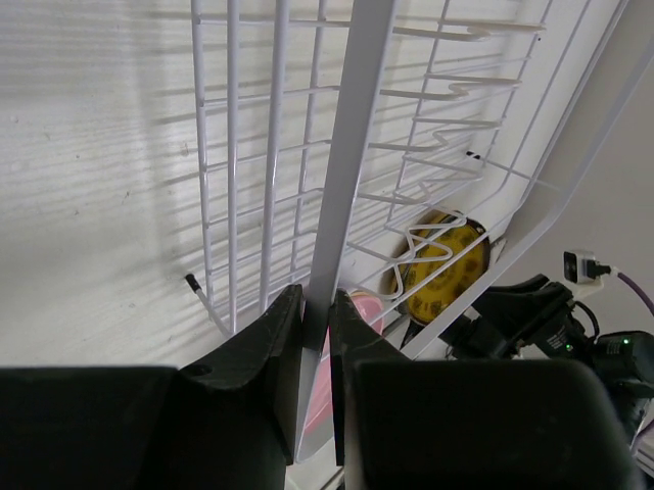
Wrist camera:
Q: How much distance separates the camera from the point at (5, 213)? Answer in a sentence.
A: I'd estimate 156 millimeters.
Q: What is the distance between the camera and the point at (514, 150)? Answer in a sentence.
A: I'd say 582 millimeters.
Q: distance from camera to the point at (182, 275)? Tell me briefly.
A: Approximately 238 millimeters.
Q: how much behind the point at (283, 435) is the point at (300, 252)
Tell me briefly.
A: by 222 millimeters
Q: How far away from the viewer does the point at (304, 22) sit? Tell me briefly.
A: About 201 millimeters.
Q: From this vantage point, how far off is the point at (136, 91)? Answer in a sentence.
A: It's about 169 millimeters away.
